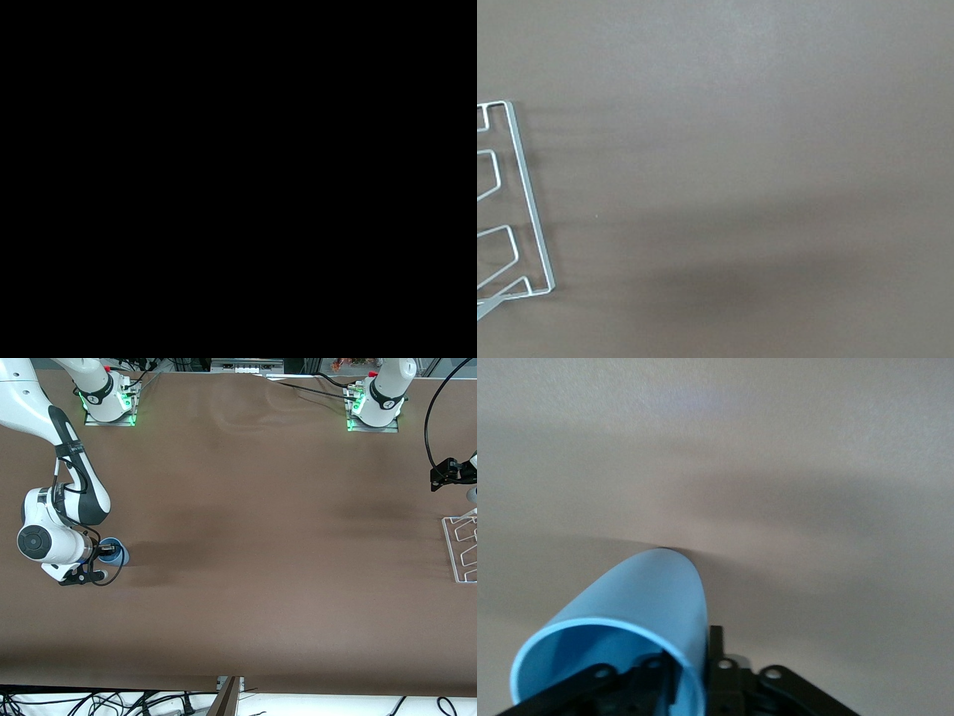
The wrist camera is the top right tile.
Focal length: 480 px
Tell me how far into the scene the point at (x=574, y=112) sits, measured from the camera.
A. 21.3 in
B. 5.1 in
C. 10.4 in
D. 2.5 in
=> A.
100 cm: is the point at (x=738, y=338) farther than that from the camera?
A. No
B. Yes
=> A.
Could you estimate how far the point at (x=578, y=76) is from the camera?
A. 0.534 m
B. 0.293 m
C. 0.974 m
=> A.
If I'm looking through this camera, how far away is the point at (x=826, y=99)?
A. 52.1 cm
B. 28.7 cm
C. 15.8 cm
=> A.
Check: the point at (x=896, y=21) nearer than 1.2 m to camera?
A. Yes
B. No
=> A.
